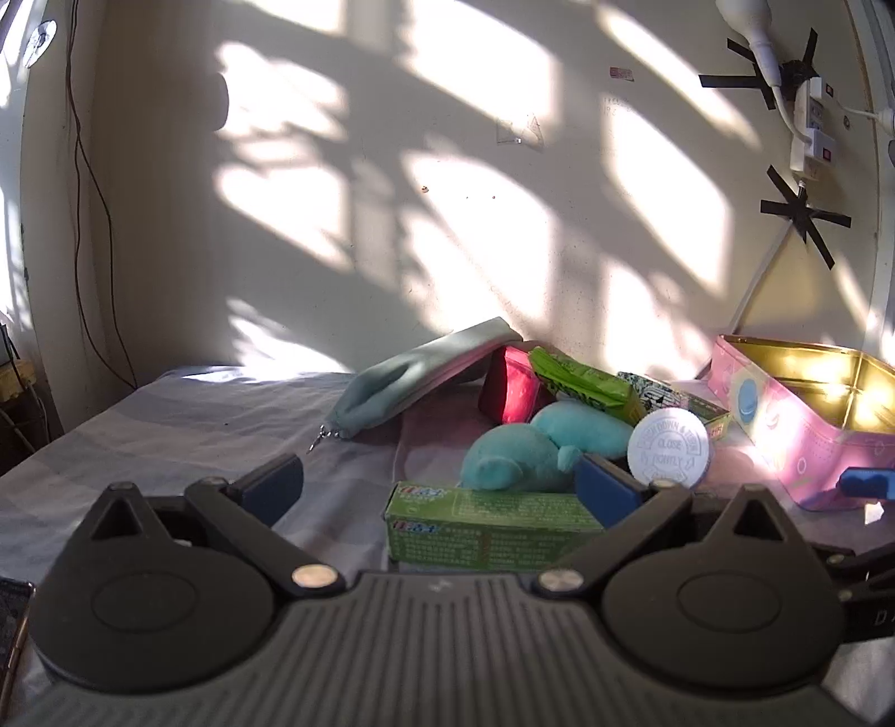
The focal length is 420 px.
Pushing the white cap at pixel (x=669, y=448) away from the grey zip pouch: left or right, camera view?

right

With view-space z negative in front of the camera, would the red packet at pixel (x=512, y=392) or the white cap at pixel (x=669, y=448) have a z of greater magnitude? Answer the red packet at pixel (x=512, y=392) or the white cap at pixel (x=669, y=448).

the red packet

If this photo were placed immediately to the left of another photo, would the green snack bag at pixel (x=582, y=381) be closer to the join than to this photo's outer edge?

yes

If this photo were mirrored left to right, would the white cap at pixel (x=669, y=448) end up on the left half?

yes

